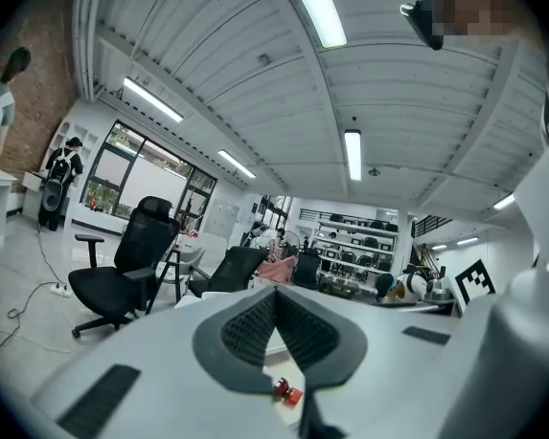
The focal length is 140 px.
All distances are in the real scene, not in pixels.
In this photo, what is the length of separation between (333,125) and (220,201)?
11.638 feet

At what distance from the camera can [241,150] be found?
2.794 m

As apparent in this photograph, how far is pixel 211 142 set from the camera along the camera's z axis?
3.011 meters

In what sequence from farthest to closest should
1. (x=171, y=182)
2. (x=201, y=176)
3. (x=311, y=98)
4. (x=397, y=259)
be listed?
(x=201, y=176) > (x=171, y=182) > (x=397, y=259) > (x=311, y=98)

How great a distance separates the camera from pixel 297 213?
4.468 metres

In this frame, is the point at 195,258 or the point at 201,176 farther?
the point at 201,176

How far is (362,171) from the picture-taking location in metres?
2.549

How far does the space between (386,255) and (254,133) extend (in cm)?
380.6

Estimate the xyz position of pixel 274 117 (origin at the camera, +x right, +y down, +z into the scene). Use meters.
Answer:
(0.001, -1.581, 1.943)

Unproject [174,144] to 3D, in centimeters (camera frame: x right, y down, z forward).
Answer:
(-256.3, -191.9, 302.6)

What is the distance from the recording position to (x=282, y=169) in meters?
3.547

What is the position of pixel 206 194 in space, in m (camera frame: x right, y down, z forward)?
(-2.093, -0.764, 4.164)

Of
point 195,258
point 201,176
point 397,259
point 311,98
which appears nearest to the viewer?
point 195,258

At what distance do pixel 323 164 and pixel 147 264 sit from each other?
3145 millimetres

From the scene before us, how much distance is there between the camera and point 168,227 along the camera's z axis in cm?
97.1

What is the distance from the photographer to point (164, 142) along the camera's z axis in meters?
2.862

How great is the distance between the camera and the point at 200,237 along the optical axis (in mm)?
1908

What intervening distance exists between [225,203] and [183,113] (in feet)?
8.696

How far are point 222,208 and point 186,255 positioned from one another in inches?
113.36

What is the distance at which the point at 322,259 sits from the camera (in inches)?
128.37

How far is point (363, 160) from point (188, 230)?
4.690 m

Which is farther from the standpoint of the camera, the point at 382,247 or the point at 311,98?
the point at 382,247

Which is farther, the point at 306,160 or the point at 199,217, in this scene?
the point at 199,217
